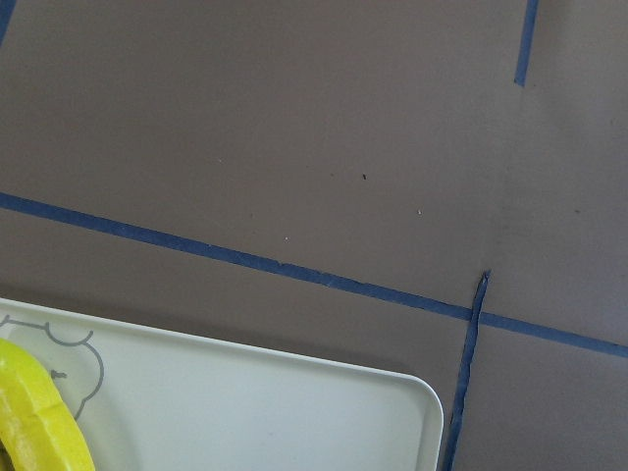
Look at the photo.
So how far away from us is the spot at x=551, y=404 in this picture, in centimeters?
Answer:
38.2
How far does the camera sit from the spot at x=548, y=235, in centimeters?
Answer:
39.5
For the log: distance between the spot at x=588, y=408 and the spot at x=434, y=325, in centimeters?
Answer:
15.8
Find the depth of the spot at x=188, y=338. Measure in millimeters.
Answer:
322
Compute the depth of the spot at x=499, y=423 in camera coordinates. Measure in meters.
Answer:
0.372
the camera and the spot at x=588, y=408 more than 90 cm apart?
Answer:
No.
